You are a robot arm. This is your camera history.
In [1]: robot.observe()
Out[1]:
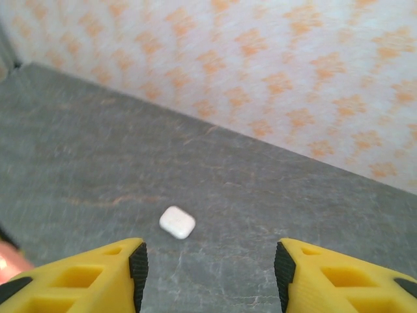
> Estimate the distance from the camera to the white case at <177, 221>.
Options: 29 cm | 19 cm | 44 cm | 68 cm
44 cm
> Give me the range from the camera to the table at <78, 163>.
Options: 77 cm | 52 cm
52 cm
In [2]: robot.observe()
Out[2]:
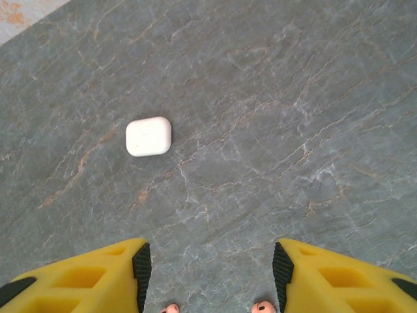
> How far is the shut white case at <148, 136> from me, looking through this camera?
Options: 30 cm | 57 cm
30 cm
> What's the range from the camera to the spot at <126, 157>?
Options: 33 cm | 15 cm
33 cm
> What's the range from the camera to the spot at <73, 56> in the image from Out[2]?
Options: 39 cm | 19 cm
39 cm
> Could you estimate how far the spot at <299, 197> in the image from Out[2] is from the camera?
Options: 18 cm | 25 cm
25 cm
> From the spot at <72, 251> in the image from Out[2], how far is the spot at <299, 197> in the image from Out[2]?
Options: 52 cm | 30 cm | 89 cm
30 cm
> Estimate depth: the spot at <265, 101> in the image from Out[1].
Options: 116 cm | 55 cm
55 cm
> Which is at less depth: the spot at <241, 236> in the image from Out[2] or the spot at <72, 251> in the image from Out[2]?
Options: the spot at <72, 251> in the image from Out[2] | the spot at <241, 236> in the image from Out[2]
the spot at <241, 236> in the image from Out[2]
